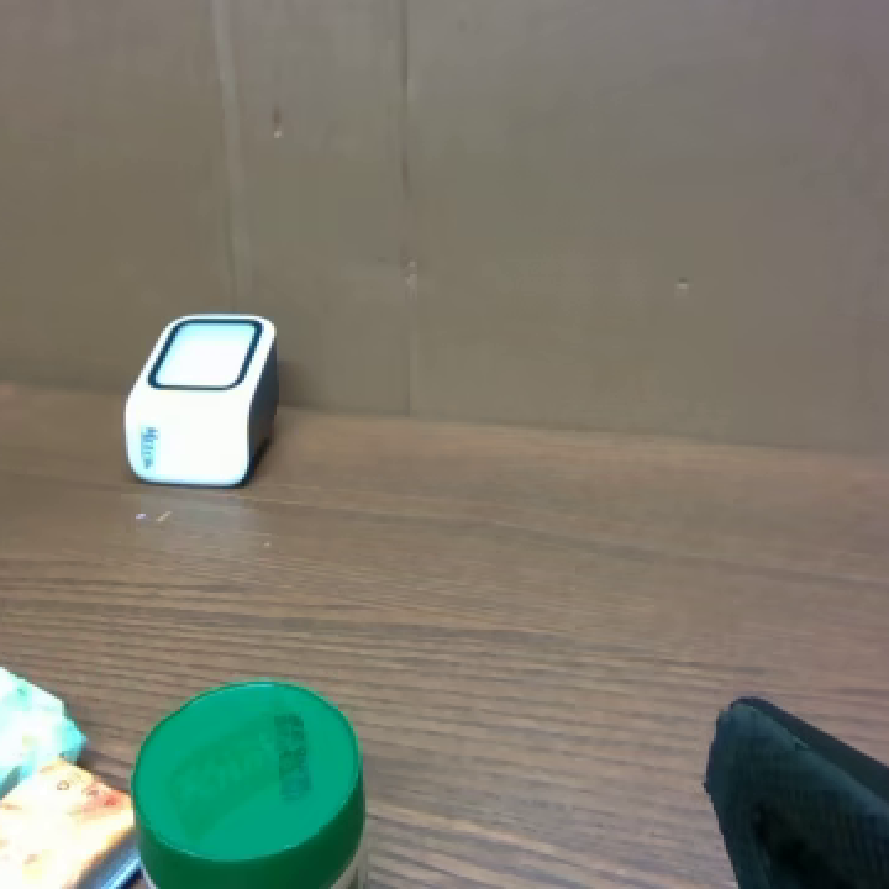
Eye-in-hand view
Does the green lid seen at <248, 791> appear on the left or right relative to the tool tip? I'd say left.
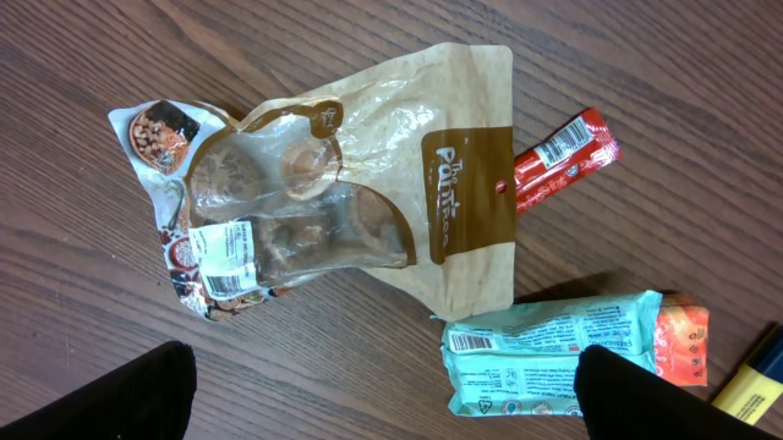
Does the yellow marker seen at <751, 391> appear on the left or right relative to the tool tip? I'd say right.
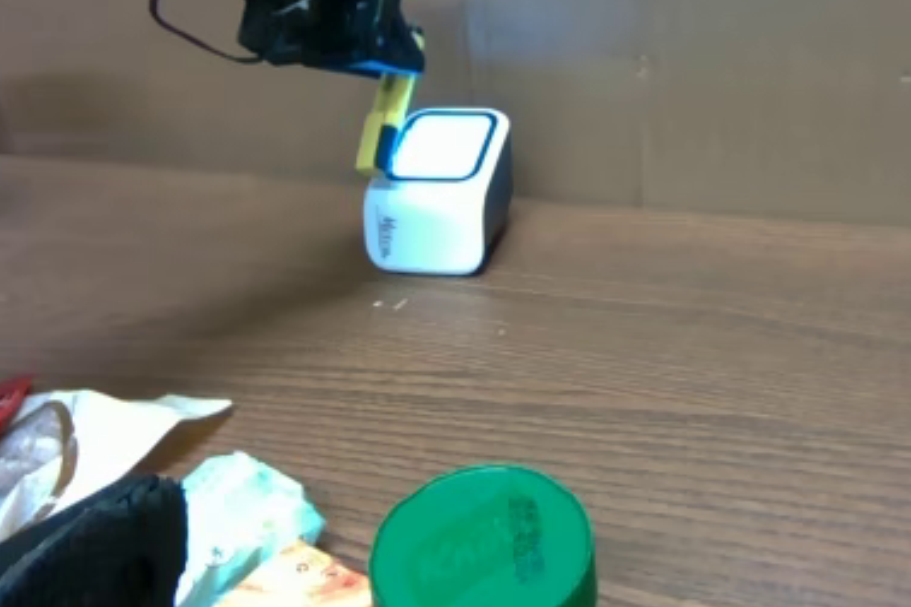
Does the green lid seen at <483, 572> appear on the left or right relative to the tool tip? I'd say left.
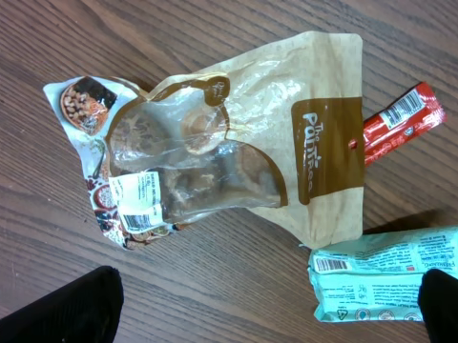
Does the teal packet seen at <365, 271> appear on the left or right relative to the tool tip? I'd say right.
